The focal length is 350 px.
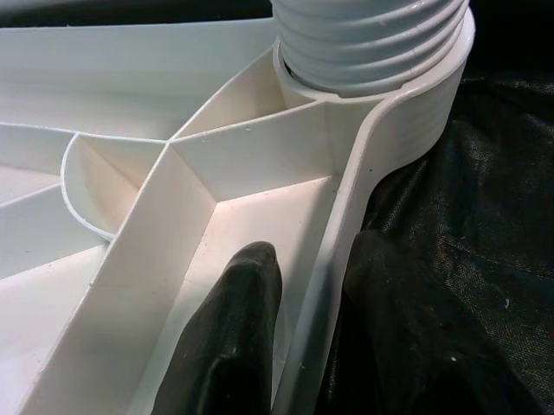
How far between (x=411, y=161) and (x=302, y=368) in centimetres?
8.6

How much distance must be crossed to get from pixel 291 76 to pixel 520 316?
104 mm

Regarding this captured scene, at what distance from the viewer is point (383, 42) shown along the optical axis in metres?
0.091

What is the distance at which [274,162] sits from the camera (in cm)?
14.3

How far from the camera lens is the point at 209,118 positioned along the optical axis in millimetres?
151

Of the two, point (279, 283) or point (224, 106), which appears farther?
point (224, 106)

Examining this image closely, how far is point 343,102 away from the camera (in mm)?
112

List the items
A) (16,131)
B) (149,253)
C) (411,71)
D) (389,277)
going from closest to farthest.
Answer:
(389,277) < (411,71) < (149,253) < (16,131)

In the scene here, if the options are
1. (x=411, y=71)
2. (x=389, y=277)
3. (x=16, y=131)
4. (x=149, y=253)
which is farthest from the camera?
(x=16, y=131)

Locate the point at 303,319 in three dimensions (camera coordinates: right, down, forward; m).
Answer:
(0.005, 0.024, 0.075)

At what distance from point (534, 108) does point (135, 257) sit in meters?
0.157

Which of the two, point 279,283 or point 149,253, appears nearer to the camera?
point 279,283

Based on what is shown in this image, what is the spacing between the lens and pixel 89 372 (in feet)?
0.341

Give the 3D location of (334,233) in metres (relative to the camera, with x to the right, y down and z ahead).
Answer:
(0.013, 0.006, 0.085)

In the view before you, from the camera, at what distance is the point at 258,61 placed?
0.148m

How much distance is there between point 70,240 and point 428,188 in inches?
6.13

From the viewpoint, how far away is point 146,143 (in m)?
0.145

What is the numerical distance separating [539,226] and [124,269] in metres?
0.134

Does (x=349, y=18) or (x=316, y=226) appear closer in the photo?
(x=349, y=18)

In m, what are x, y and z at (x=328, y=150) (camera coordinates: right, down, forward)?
(0.018, -0.022, 0.132)

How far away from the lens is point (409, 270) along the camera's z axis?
7.3 centimetres

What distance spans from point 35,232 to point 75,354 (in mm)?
83

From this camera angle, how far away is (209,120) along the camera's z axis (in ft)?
0.496
